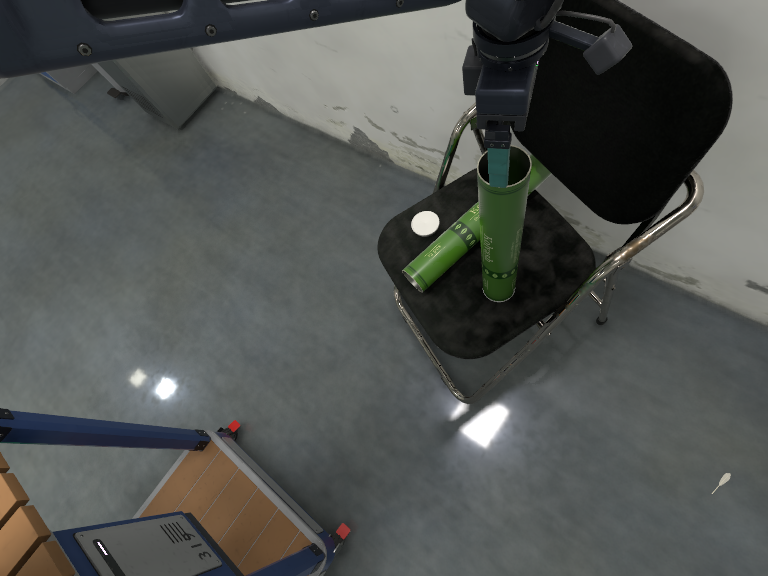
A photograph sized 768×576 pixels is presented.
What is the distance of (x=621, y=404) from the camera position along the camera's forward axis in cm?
117.6

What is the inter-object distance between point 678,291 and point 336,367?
1.122 meters

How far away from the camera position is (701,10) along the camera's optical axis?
0.646 m

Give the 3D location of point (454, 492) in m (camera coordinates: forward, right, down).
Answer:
(1.192, 0.207, 0.599)

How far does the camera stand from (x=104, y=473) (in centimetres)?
148.3

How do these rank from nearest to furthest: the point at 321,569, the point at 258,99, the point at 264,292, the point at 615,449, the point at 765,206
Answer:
the point at 765,206 < the point at 321,569 < the point at 615,449 < the point at 264,292 < the point at 258,99

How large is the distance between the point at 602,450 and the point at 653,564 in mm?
275

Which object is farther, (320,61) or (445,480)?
(320,61)

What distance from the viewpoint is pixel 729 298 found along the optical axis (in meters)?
1.161

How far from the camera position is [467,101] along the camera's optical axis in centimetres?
113.7

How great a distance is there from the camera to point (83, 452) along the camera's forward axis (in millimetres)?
1537

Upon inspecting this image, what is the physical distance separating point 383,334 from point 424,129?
28.16 inches

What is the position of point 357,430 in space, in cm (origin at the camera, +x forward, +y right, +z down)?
(132.6, -8.6, 46.5)

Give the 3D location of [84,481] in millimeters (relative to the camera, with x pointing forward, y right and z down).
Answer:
(1490, -1097, 709)

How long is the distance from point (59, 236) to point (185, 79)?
1009 millimetres

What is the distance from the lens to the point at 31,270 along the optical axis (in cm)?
199.5

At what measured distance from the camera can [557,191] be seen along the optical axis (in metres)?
1.226

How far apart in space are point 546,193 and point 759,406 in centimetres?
81.4

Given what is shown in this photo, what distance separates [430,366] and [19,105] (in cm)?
315.9

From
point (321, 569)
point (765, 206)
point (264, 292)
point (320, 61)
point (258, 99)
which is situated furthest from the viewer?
point (258, 99)

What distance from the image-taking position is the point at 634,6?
2.287 ft

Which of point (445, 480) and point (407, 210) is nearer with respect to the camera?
point (407, 210)
